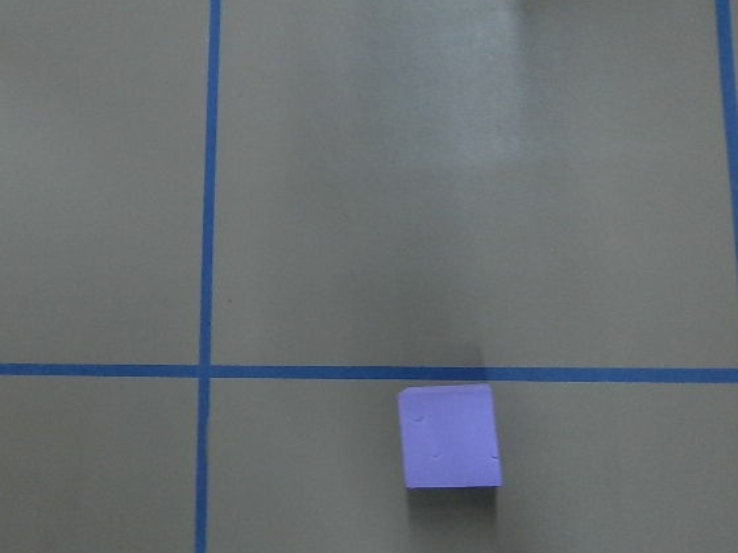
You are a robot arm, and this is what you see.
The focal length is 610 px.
How far is the purple block near <450, 436> from where the picture was taken?
=> 39.7 centimeters
Could you tell me how far apart the purple block near <450, 436> and the surface at <75, 403> really are?
=> 31.9 centimeters
Estimate depth: the surface at <185, 502>.
=> 48.2 centimeters
Guess how far the surface at <668, 375> is from the lens.
=> 43.6 centimeters
